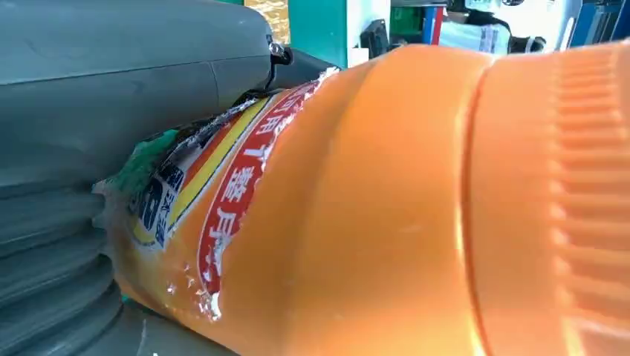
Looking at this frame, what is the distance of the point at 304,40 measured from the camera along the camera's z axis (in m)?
0.644
